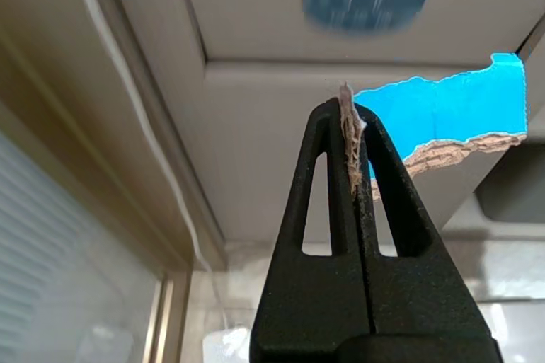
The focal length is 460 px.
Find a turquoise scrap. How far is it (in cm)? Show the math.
Pixel: (461, 107)
Edges: (381, 120), (525, 90)
Size in the image = √((525 - 381)² + (120 - 90)²) = 147 px
True size ≈ 4.5 cm
Depth = focal length · true size / size in the image = 460 · 4.5 / 147 = 14.1 cm
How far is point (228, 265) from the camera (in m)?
0.949
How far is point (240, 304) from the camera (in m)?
0.910
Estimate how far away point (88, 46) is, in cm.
34.7
